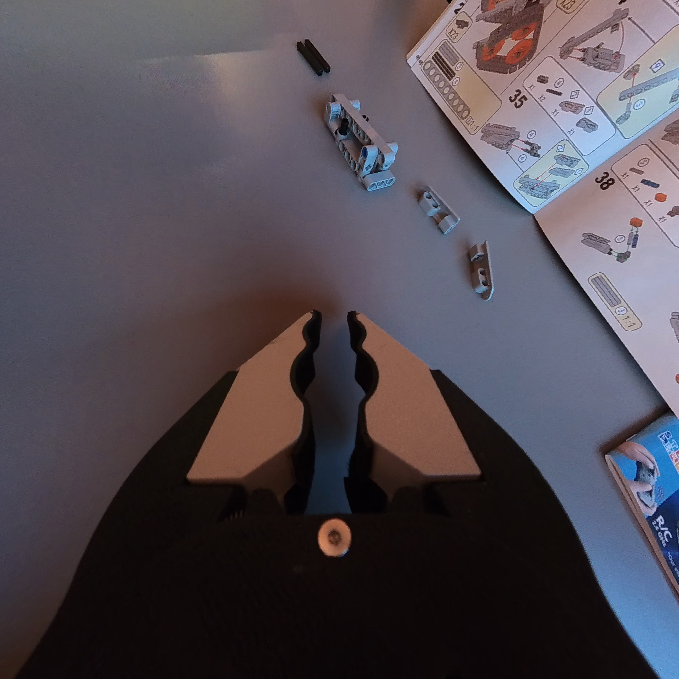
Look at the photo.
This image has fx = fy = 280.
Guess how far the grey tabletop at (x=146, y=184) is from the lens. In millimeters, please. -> 155
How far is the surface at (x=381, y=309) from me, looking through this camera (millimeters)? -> 169
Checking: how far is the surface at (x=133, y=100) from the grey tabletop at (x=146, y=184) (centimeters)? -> 6.1
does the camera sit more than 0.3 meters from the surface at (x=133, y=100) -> No.
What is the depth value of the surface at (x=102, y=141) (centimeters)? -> 15.6
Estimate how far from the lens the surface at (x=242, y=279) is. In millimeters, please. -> 153
